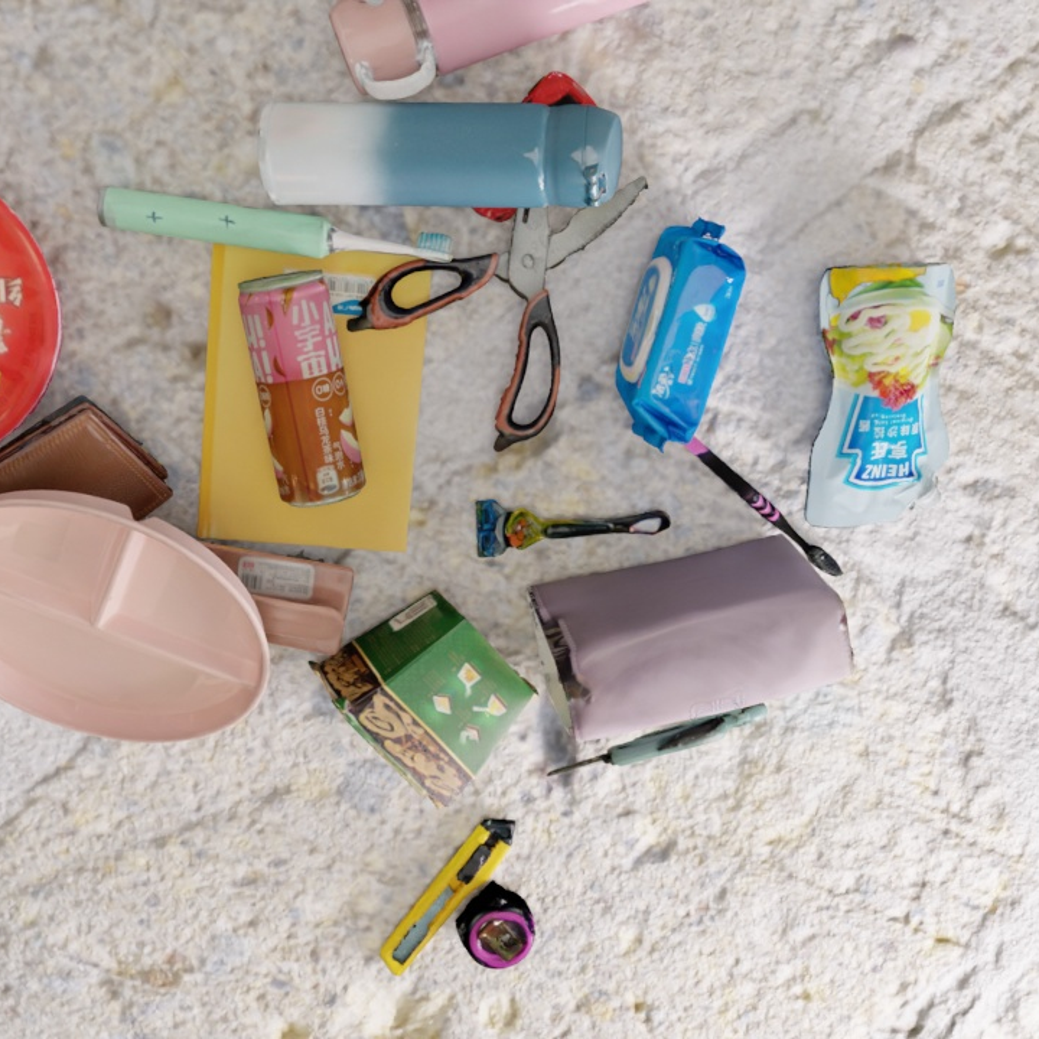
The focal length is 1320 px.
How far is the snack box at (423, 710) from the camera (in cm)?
91.7
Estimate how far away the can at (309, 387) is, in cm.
86.0
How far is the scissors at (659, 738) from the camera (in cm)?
94.1
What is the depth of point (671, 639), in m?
0.871
